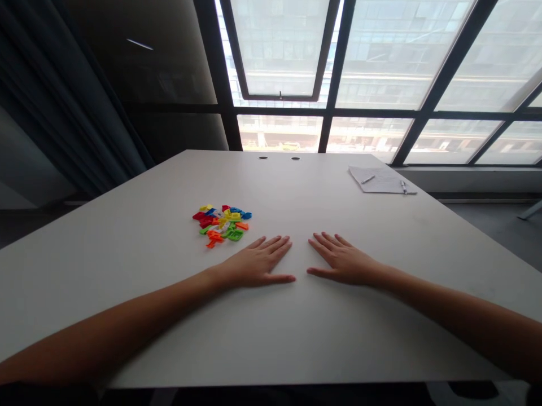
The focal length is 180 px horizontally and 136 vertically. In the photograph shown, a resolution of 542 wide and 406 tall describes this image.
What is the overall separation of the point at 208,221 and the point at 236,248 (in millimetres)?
145

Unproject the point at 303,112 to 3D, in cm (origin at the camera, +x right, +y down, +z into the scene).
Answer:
(27.9, -100.0, 143.6)

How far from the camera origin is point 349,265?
338mm

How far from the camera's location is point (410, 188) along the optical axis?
2.180 ft

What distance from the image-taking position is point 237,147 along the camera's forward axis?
5.607 feet

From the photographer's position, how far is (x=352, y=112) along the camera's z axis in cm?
144.7

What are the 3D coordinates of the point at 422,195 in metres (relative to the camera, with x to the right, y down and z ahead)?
(0.595, -0.042, 0.629)

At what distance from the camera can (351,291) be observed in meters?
0.313

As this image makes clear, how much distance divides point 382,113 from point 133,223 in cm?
204.8

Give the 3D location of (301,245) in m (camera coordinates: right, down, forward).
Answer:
(0.080, 0.142, 0.442)

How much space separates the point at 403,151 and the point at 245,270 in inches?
79.24

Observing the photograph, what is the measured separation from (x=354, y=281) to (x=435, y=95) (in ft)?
6.422

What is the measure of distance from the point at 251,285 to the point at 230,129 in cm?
169.0

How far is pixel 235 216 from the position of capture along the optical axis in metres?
0.537

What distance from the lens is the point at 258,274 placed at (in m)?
0.341

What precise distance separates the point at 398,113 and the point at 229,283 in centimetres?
203.5

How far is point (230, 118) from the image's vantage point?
1533 mm

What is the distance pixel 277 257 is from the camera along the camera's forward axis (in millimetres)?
392
